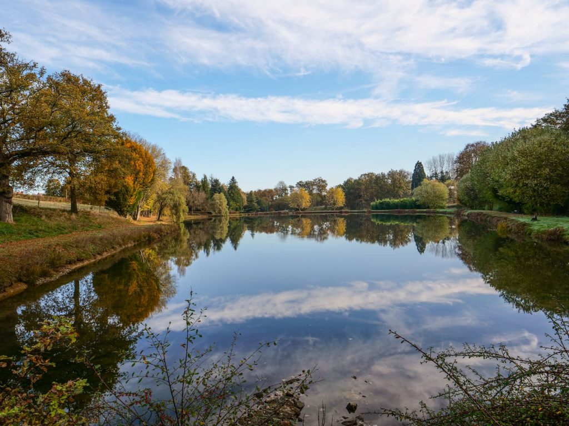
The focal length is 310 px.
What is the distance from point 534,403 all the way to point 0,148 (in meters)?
24.2

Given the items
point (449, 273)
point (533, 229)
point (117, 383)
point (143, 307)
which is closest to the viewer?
point (117, 383)

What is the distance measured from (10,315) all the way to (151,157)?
31718 mm

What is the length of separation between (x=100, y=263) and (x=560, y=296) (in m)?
19.9

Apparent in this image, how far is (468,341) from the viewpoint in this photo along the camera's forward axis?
22.8 feet

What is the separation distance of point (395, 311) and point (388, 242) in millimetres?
16253

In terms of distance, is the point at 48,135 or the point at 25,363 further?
the point at 48,135

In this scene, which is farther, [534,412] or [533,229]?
[533,229]

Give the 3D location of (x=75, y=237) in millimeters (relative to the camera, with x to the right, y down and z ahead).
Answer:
(-12501, 1481, 18844)

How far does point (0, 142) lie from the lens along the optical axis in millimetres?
17547

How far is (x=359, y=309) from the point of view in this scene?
9.45m

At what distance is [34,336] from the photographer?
7562 mm

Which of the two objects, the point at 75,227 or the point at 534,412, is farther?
the point at 75,227

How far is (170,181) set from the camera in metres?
62.1

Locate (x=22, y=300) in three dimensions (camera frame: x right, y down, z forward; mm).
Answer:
(-8805, 2941, 10570)

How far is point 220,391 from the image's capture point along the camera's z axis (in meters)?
5.13

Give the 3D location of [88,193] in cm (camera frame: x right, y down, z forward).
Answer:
(-1599, -161, 2567)

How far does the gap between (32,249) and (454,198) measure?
276 ft

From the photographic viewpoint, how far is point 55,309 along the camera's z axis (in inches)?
379

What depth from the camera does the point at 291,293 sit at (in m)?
11.5

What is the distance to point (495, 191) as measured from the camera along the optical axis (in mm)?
37344

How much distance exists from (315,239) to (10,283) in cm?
2097

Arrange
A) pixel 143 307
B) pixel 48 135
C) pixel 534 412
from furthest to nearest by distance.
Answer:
pixel 48 135, pixel 143 307, pixel 534 412
